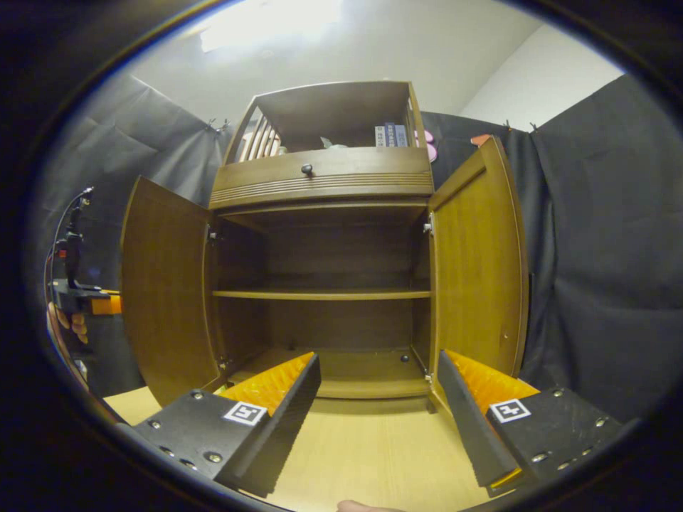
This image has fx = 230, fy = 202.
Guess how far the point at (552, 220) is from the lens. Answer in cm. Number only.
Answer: 89.6
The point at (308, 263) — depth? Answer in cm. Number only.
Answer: 81.5
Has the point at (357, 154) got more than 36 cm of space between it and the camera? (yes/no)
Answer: yes
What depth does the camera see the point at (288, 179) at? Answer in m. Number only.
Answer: 0.515
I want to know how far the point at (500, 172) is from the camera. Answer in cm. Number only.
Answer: 18.9
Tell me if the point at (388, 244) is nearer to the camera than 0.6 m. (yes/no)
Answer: no
